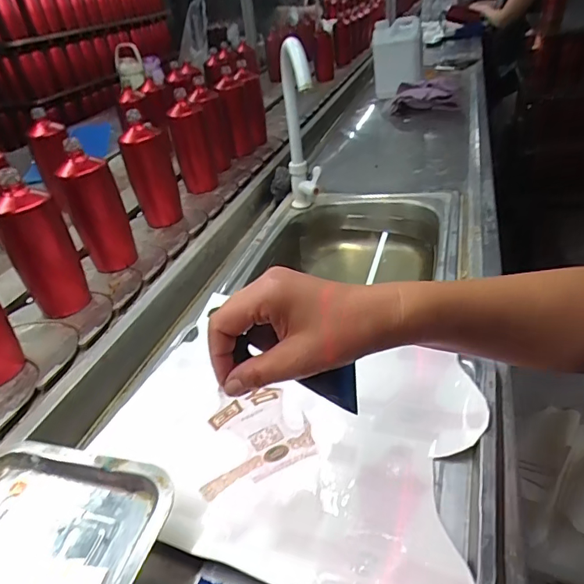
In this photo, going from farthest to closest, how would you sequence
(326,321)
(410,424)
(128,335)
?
(128,335) > (410,424) > (326,321)

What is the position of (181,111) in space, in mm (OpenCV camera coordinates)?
(-236, -385, 985)

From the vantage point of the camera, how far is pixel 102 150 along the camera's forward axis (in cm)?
160.1

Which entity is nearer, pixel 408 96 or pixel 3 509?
pixel 3 509

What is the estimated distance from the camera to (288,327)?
0.946 feet

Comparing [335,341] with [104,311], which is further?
[104,311]

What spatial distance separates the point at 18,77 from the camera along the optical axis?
236.9cm

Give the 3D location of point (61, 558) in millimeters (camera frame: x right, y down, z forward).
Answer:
(-172, 200, 345)

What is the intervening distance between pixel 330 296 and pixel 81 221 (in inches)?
23.45

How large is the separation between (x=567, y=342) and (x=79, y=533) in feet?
1.300

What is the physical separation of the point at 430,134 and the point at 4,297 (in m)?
1.135

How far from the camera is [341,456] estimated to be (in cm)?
44.0

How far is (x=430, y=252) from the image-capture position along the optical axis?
33.22 inches

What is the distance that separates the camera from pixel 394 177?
107.5 centimetres

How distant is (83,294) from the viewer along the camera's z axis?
704mm

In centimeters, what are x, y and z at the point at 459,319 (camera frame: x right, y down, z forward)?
(11.7, 1.9, 32.0)

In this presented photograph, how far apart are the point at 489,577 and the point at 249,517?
0.191 meters

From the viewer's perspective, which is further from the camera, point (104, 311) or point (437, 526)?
point (104, 311)

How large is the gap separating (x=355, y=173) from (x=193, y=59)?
184.8cm

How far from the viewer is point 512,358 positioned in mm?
346

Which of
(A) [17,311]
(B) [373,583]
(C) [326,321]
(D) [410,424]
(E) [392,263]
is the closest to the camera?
(C) [326,321]

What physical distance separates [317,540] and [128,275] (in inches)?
20.93

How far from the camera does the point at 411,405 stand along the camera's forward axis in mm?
465
